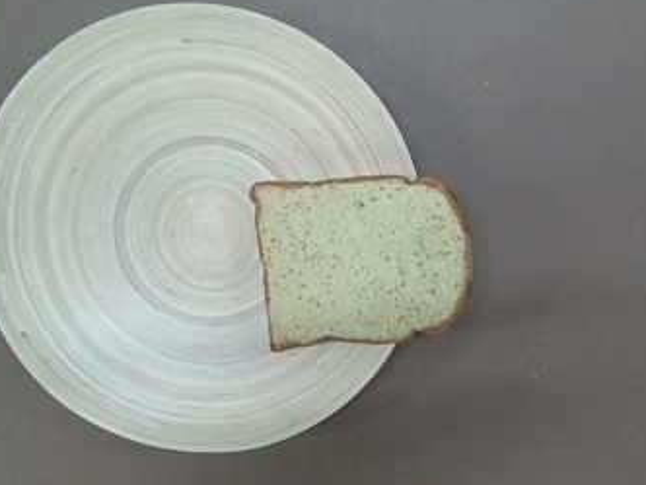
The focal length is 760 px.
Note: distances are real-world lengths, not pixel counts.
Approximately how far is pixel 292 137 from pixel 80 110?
5.52 inches

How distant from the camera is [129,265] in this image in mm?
544

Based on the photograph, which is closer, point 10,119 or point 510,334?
point 10,119

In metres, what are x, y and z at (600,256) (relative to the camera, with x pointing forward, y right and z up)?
(0.533, 0.202, -0.010)

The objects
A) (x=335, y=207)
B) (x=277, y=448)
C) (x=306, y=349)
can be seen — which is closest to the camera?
(x=335, y=207)

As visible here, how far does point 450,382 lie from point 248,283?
0.166 m

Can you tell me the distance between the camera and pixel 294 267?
51.2 centimetres

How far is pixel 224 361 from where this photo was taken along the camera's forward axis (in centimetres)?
54.2

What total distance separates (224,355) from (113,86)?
7.74 inches

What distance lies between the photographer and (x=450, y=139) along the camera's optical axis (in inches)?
20.89

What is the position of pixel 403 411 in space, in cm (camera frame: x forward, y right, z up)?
(55.6, 6.1, -12.7)

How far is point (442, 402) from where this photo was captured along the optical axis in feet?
1.817

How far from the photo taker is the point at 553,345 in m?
0.544

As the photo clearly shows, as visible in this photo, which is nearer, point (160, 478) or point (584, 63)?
point (584, 63)

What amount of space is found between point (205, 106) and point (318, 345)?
0.591ft

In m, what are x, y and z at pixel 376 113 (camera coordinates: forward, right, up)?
(0.497, 0.036, 0.083)

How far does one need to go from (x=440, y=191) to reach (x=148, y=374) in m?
0.243

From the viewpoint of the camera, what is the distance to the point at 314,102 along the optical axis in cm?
50.9

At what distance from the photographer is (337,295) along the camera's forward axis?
503 millimetres

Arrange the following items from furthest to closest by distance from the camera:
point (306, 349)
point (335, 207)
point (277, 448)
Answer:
point (277, 448), point (306, 349), point (335, 207)

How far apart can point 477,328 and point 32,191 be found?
0.324m

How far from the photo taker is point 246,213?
21.16 inches
